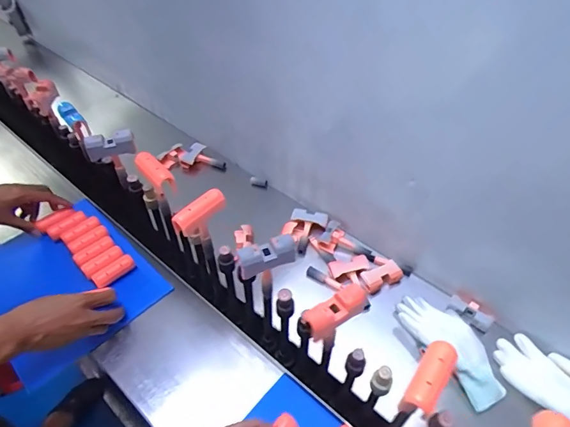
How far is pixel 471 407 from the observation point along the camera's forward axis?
0.615 meters

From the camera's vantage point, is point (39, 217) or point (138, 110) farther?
point (138, 110)

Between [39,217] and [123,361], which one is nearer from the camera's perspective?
[123,361]

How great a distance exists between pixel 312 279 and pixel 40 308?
450mm

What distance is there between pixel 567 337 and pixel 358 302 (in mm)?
427

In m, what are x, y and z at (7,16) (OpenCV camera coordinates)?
(-0.869, -0.616, 1.269)

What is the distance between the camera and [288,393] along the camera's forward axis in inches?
25.02

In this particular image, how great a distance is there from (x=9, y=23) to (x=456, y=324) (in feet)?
4.967

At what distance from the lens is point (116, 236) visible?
0.802 meters

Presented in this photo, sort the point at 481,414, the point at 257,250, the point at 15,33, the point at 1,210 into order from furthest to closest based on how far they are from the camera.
1. the point at 15,33
2. the point at 1,210
3. the point at 481,414
4. the point at 257,250

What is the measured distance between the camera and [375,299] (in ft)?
2.505

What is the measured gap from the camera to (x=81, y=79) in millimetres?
1273

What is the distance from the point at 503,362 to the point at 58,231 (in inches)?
32.73

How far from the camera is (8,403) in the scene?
4.536ft

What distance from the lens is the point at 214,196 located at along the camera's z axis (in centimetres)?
55.4

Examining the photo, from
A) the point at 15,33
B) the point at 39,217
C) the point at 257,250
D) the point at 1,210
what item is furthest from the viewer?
the point at 15,33

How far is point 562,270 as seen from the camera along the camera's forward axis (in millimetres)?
666

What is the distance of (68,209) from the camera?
82.1cm

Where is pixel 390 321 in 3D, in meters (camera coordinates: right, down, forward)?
(0.194, 0.198, 0.742)

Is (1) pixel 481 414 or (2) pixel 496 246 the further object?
(2) pixel 496 246

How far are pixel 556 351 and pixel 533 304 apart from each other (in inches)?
3.21

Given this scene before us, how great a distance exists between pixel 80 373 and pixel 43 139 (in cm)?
85.4

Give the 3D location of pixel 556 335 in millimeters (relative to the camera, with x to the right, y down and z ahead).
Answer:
(441, 197, 656)
